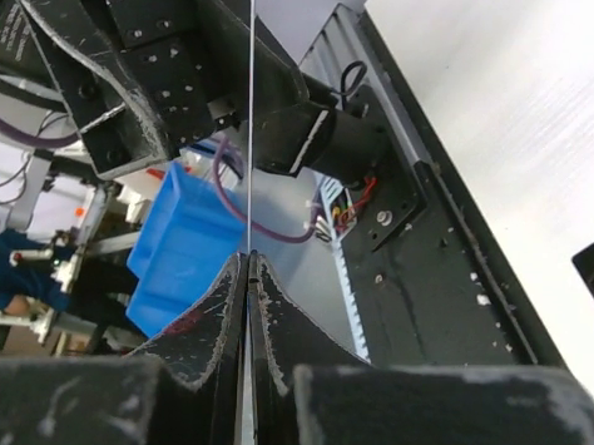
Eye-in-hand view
The spot at [199, 108] is how far from the camera?
A) 118 mm B) 32 mm C) 227 mm D) 61 mm
C
What depth would a depth sensor at the camera report for the spot at [534, 50]?
A) 355 mm B) 218 mm
A
What's the z-distance of the spot at [67, 271] from the camera?
A) 3898 mm B) 1293 mm C) 2698 mm D) 1868 mm
C
I'm trying to tell which is farther from the camera, the spot at [496, 44] or the spot at [20, 277].
A) the spot at [496, 44] B) the spot at [20, 277]
B
I'd like the distance from the camera to the spot at [557, 253].
A) 456 mm B) 297 mm
B
